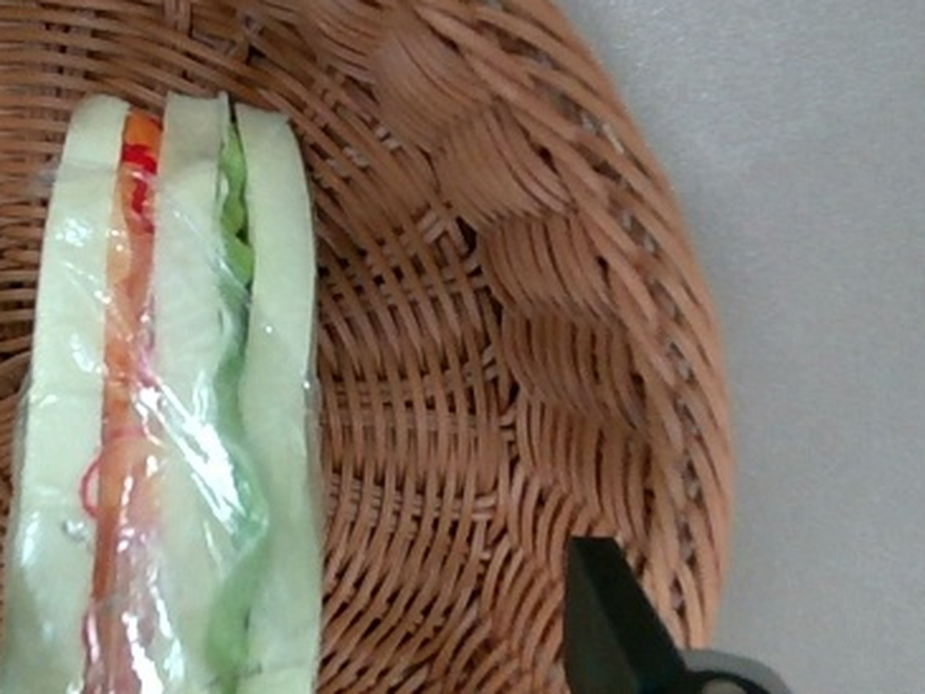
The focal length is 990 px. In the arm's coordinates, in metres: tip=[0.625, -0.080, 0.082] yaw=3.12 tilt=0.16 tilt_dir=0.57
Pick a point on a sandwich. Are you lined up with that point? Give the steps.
Sandwich: pixel (160, 474)
Spot straight below the gripper: (283, 550)
Gap right in the picture ≈ -0.018 m
Gap up in the picture ≈ 0.015 m
Picture right, in the arm's axes = (cos(yaw), sin(yaw)) = (cos(3.12), sin(3.12)) = (-1.000, 0.022)
Picture up, in the arm's axes = (-sin(yaw), cos(yaw)) = (-0.022, -1.000)
Move = gap right × picture right + gap up × picture up = -0.018 × (-1.000, 0.022) + 0.015 × (-0.022, -1.000) = (0.018, -0.015) m
Target = tip + move = (0.625, -0.080) + (0.018, -0.015) = (0.643, -0.095) m
Distance to move = √(0.018² + (-0.015)²) = 0.023 m
Lined up (within 0.02 m)? 0.023 ≥ 0.02, so no
